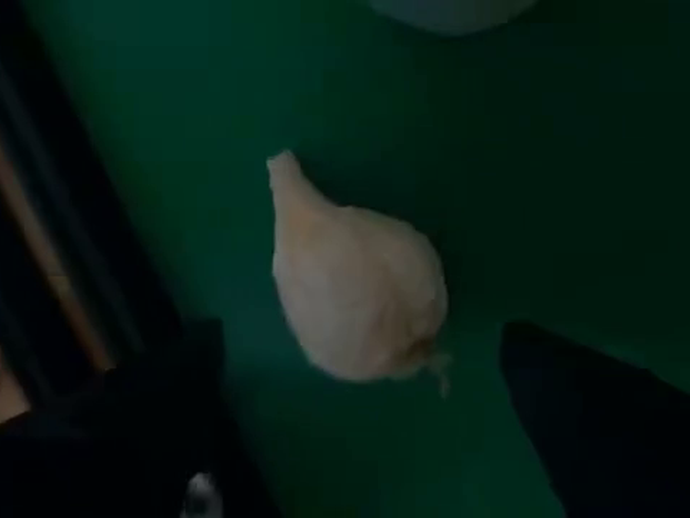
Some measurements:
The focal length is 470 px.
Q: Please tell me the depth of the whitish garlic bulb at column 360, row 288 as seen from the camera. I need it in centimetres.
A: 12 cm.
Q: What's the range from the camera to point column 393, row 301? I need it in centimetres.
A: 13 cm.
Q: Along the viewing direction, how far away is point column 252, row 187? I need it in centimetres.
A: 16 cm.
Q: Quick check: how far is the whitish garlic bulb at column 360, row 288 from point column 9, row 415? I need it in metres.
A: 0.22 m.
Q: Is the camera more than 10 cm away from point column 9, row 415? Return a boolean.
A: True
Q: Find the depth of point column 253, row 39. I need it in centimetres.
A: 15 cm.
